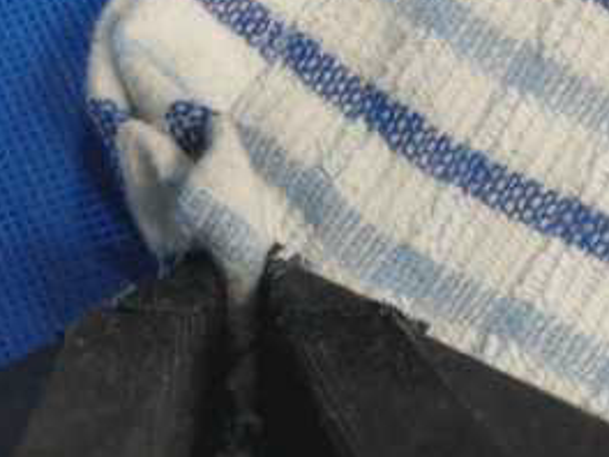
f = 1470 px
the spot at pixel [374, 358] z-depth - 0.110m.
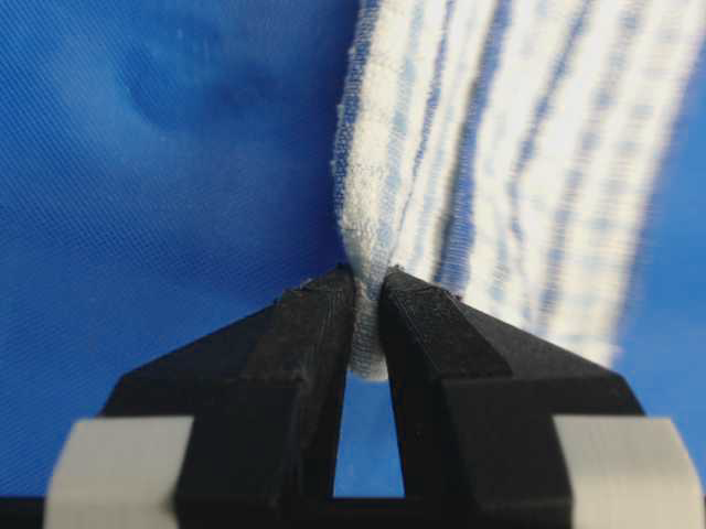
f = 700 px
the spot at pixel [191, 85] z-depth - 0.203m.
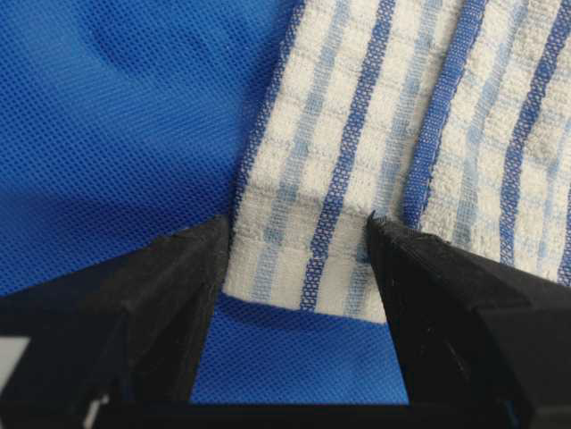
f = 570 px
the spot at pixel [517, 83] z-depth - 0.174m.
